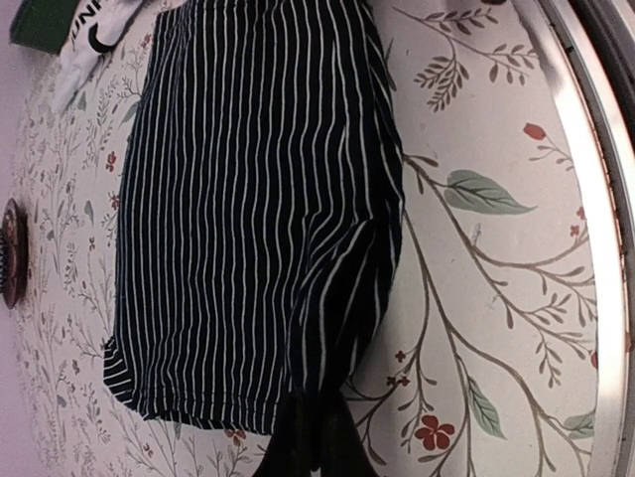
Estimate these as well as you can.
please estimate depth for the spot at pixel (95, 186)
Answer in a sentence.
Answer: Seen from the camera, the spot at pixel (95, 186) lies at a depth of 0.238 m.
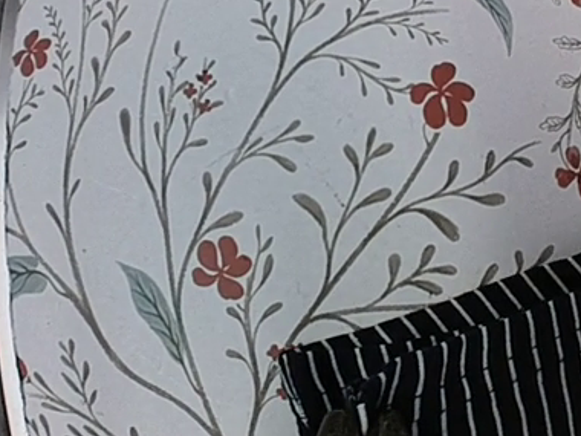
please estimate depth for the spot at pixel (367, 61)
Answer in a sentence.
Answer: Seen from the camera, the spot at pixel (367, 61) lies at a depth of 0.143 m.
